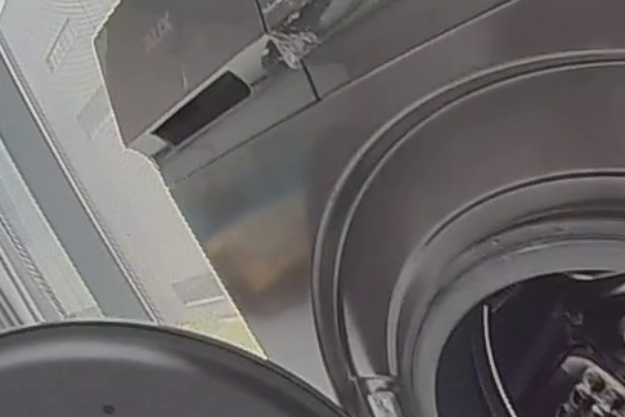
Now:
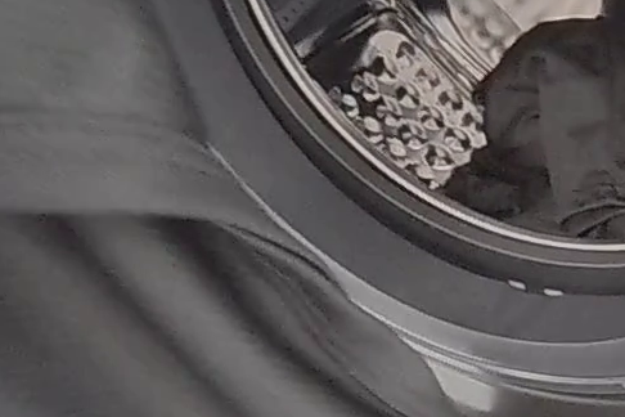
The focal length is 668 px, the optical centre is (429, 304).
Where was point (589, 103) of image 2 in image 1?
out of view
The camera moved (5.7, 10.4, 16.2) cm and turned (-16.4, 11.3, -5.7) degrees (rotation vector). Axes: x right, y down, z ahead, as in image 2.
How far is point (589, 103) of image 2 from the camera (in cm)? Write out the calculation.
In image 1: out of view, so can't triangulate
Depth by eye ≈ 36.2 cm
